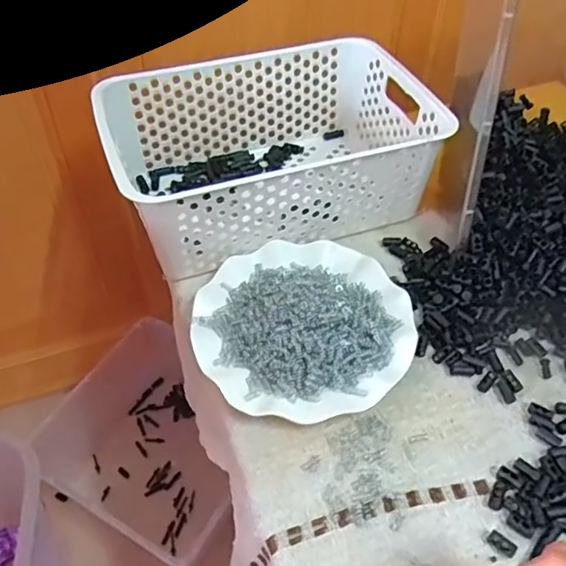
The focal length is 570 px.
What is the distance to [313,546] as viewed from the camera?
378 millimetres

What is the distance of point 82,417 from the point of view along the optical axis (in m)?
0.933

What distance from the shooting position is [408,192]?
549 mm

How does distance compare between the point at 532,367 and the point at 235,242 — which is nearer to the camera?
the point at 532,367

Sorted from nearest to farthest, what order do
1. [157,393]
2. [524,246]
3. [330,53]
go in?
[524,246], [330,53], [157,393]

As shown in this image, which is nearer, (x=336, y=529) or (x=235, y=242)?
(x=336, y=529)

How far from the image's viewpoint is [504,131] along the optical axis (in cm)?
55.1

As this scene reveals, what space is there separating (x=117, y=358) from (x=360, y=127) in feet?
1.849

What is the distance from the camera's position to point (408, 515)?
39.1 cm

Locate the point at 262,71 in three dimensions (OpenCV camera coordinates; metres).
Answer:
(-0.022, -0.228, 0.611)

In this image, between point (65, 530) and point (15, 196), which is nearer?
point (15, 196)

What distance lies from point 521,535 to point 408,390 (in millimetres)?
129

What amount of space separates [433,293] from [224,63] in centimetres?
32.1

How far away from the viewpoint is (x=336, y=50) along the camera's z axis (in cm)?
62.6

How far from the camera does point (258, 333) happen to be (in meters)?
0.458

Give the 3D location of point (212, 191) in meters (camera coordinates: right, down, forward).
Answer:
(-0.057, -0.075, 0.462)

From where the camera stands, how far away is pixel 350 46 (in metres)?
0.619

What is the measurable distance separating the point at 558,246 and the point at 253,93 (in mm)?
349

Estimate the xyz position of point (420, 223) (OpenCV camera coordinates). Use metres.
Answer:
(0.140, -0.061, 0.580)

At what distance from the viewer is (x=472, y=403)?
45.2 cm

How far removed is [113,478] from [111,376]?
0.166m

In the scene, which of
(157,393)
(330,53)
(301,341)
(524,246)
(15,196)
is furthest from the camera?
(157,393)

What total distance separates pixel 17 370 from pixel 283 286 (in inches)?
25.09
